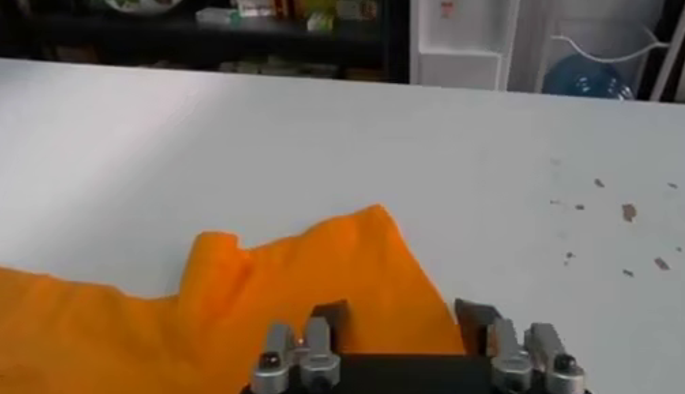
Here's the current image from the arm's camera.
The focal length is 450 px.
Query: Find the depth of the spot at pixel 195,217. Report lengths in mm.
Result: 302 millimetres
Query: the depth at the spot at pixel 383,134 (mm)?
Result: 357 millimetres
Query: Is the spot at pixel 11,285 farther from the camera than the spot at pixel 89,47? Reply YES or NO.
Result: NO
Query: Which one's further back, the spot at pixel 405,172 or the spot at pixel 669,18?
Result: The spot at pixel 669,18
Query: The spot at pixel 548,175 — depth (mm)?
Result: 299 millimetres
